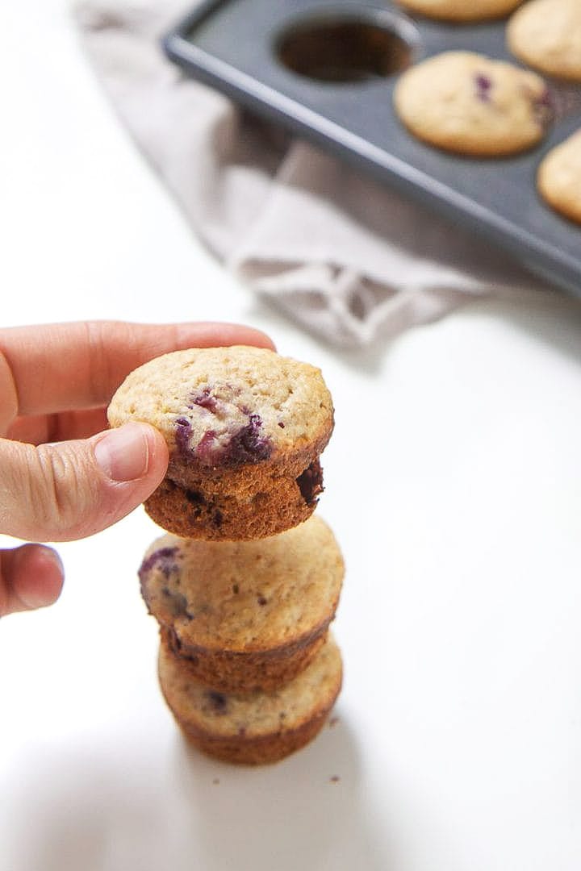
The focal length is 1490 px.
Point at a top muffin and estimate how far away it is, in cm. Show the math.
Position in the image: (231, 438)
Edge pixels: (152, 360), (308, 514)
Span in the image = sqrt((308 - 152)**2 + (514 - 360)**2) = 219 px
True span ~ 4.6 cm
Distance = focal length * true span / span in the image = 1490 * 4.6 / 219 = 31.3 cm
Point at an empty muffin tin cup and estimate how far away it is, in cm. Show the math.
Position in the image: (347, 43)
Edge pixels: (273, 47), (418, 40)
Span in the image = sqrt((418 - 273)**2 + (47 - 40)**2) = 145 px
True span ~ 5.4 cm
Distance = focal length * true span / span in the image = 1490 * 5.4 / 145 = 55.5 cm
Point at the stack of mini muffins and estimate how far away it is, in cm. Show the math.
Position in the image: (241, 548)
Edge pixels: (223, 349), (259, 760)
Span in the image = sqrt((259 - 223)**2 + (760 - 349)**2) = 413 px
True span ~ 9.4 cm
Distance = focal length * true span / span in the image = 1490 * 9.4 / 413 = 33.9 cm
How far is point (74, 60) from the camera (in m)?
0.59
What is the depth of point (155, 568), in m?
0.35
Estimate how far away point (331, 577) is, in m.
0.35
